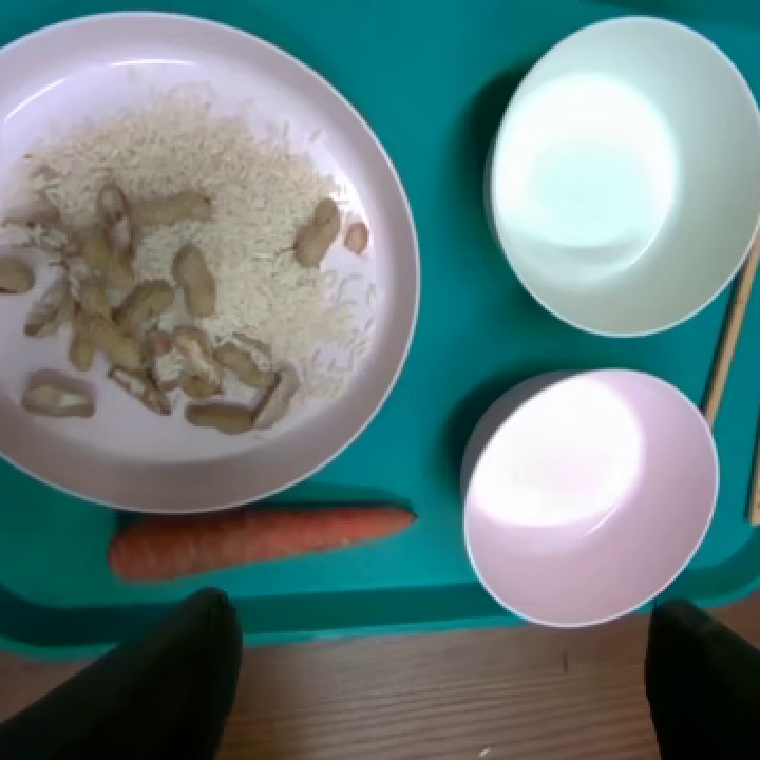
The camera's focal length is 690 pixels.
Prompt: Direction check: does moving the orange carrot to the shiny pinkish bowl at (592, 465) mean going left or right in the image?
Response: Right

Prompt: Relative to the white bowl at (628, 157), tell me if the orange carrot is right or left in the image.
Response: Left

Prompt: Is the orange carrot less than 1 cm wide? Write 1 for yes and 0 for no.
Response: 0

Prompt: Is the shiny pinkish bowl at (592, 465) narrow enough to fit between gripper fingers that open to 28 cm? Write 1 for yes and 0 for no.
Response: 1

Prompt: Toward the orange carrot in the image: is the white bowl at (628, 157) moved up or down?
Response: Down

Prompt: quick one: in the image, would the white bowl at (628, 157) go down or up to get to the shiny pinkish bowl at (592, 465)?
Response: Down

